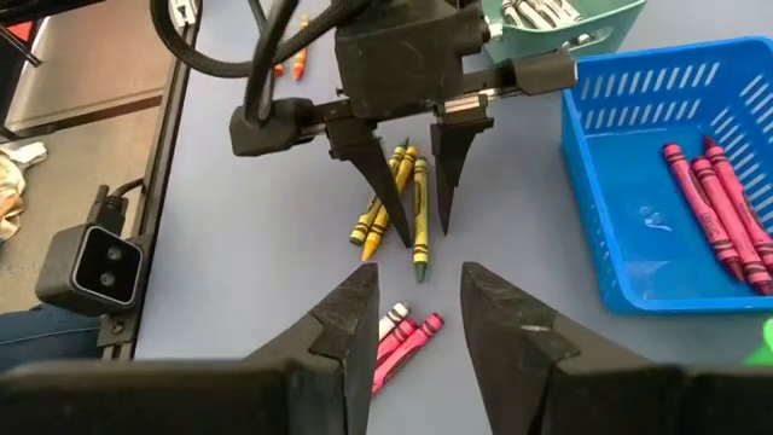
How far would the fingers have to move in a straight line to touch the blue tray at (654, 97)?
About 229 millimetres.
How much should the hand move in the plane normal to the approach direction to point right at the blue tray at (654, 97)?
Right by 159 millimetres, up by 40 millimetres.
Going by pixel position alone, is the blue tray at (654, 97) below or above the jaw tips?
Above.
